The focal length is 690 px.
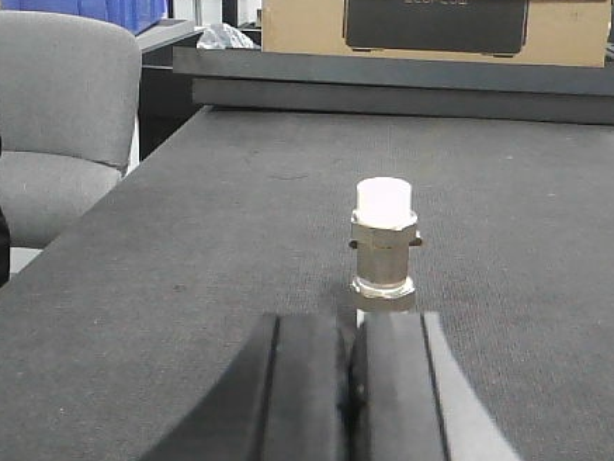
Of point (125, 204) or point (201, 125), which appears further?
point (201, 125)

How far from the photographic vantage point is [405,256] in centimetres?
40.6

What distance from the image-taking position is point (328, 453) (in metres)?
0.078

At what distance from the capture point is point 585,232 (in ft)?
1.817

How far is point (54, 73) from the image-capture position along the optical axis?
3.673 feet

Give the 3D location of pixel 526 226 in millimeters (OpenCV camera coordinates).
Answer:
(179, -3, 562)

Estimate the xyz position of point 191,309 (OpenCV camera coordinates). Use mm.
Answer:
(-73, 50, 450)

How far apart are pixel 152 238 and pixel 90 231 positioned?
0.058m

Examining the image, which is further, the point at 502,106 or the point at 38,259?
the point at 502,106

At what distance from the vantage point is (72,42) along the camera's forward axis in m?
1.102

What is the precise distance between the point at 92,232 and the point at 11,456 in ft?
0.869

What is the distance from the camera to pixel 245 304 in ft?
1.494

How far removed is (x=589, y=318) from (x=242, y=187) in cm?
33.6

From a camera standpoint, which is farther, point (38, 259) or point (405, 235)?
point (38, 259)

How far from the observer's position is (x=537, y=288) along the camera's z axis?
0.467 m

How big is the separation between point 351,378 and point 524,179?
621 millimetres

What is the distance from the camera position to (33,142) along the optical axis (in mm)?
1155

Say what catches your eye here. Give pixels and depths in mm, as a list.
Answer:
- grey chair [51, 108]: 1132 mm
- valve [384, 242]: 394 mm
